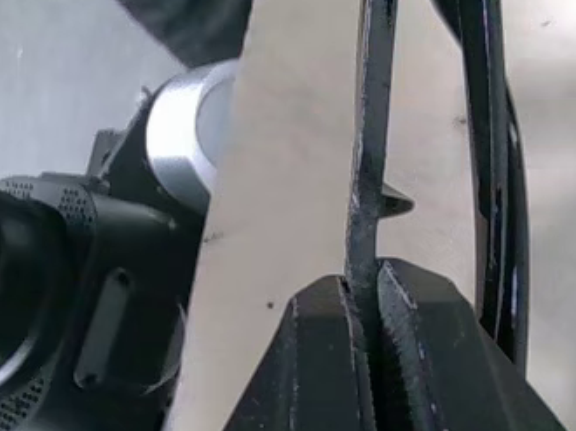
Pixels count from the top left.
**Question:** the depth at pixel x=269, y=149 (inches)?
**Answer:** 6.5 in

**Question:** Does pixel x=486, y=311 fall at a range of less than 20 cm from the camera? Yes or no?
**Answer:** yes

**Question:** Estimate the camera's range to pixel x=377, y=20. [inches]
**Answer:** 3.8 in

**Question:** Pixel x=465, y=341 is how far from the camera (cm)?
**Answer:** 7.1 cm

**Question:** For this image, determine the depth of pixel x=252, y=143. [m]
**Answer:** 0.168 m

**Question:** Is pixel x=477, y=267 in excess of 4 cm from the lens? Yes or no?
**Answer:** yes

